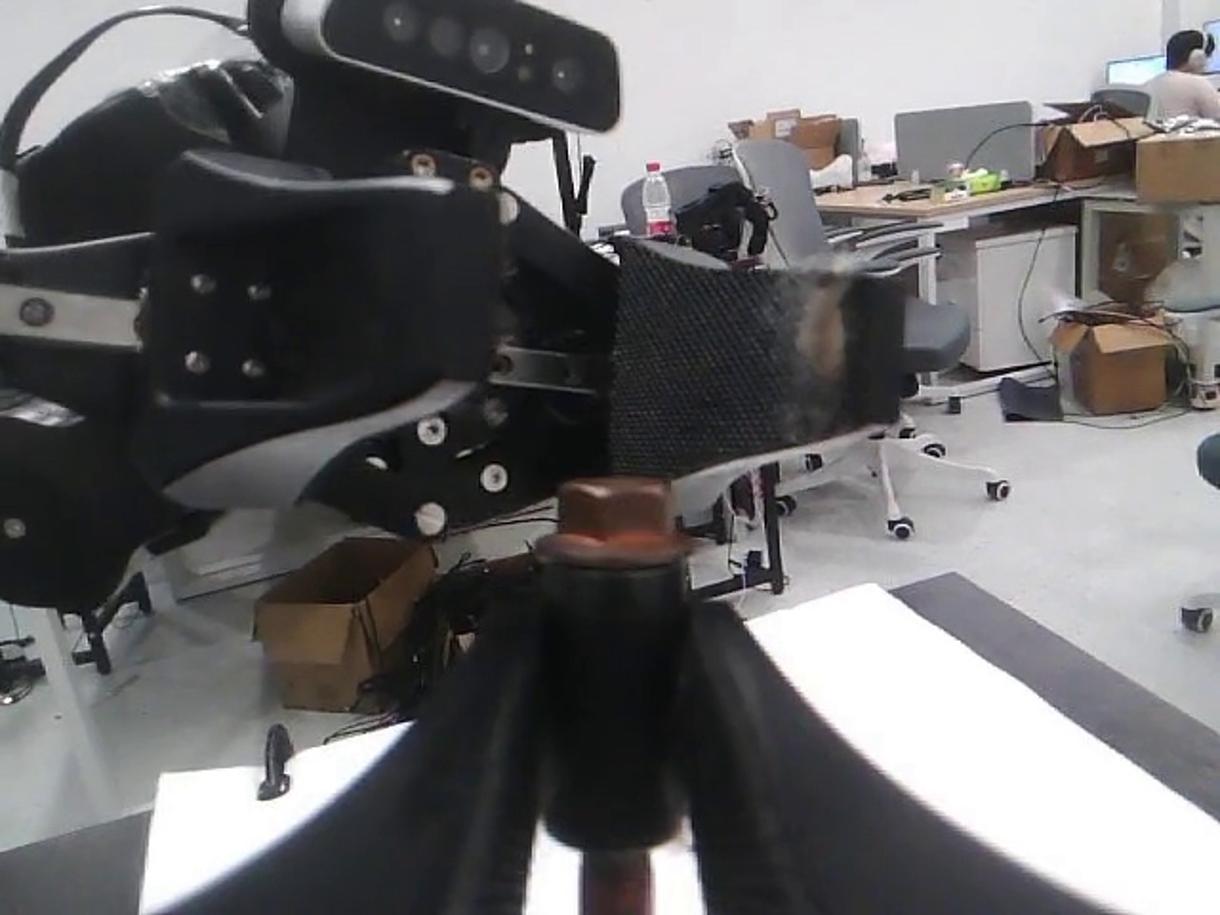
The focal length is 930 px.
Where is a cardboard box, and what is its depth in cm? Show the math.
Position in the image: (1112, 363)
Edge pixels: (1110, 323), (1117, 412)
Apparent span = √((1117 − 1110)² + (412 − 323)²) = 89 px
Actual span ≈ 30.6 cm
Depth = focal length × actual span ÷ apparent span = 930 × 30.6 ÷ 89 = 319.8 cm
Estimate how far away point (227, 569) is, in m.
2.876
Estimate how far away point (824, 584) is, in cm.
231.7
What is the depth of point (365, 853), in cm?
6.7
